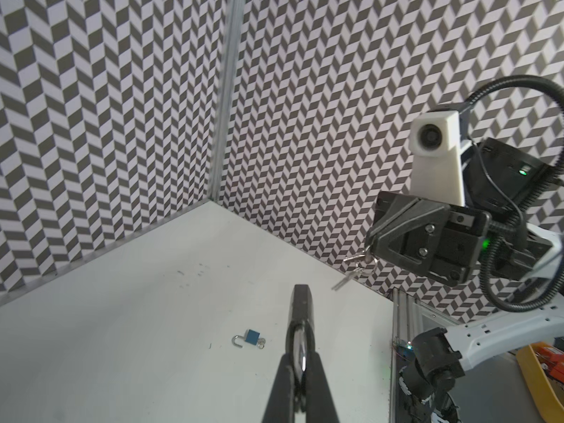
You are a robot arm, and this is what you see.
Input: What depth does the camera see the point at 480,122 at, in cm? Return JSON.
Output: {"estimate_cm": 54.4}
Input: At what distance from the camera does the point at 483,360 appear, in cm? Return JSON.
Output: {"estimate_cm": 37.4}
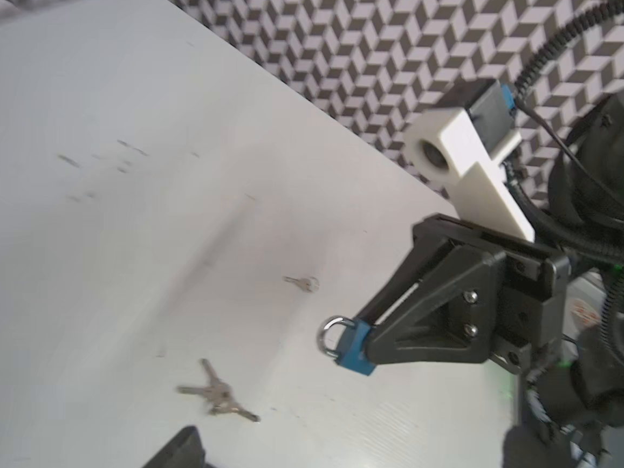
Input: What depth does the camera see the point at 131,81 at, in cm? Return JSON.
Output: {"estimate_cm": 44.7}
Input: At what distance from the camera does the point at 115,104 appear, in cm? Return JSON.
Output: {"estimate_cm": 42.0}
